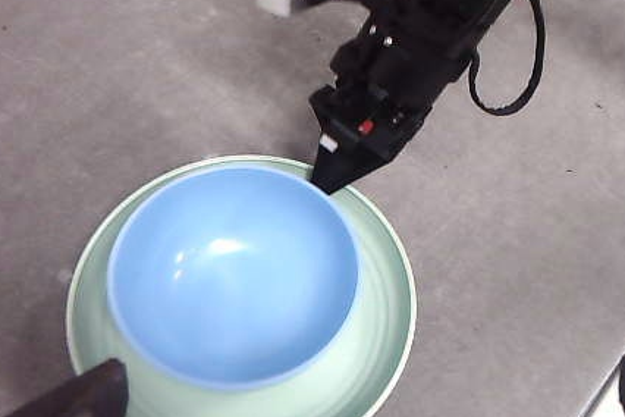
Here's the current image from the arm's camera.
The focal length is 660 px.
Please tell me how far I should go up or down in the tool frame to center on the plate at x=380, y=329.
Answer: 13.5 cm down
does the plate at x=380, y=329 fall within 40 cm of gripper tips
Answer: yes
